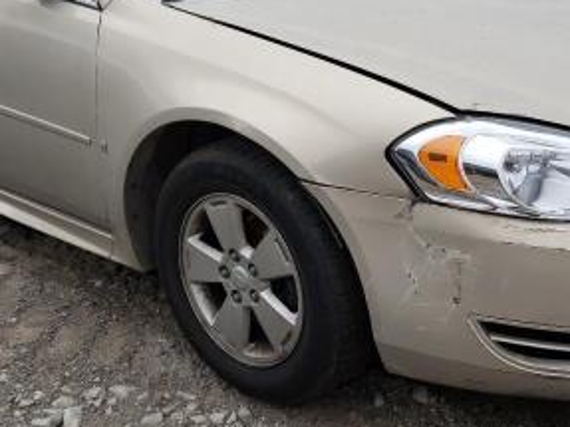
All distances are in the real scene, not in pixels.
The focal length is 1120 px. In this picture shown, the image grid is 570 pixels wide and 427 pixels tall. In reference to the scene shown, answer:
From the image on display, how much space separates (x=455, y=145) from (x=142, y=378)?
4.04 feet

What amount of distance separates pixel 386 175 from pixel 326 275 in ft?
0.97

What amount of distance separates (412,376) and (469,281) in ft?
1.14

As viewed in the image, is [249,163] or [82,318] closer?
[249,163]

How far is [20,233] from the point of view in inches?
164

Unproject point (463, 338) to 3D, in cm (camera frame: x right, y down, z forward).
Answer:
(40, 28, 251)

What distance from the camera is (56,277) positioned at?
381 cm

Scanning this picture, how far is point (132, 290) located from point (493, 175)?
1625mm

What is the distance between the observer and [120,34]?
3.00 m

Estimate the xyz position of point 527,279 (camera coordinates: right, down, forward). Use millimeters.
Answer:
(517, 139, 2387)

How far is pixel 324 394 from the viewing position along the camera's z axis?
2.84 metres

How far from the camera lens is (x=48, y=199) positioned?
11.3 feet

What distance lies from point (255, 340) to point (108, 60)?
849mm

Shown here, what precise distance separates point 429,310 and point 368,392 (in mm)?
589

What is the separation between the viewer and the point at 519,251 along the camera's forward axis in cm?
237

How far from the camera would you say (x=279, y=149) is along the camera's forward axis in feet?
8.56

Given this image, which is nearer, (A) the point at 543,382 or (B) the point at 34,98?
(A) the point at 543,382

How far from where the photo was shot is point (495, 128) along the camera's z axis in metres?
2.44

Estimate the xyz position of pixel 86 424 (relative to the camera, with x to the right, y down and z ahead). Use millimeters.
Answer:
(-518, 546, 2989)

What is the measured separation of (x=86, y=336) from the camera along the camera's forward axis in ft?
11.2

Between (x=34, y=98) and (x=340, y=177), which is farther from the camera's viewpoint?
(x=34, y=98)
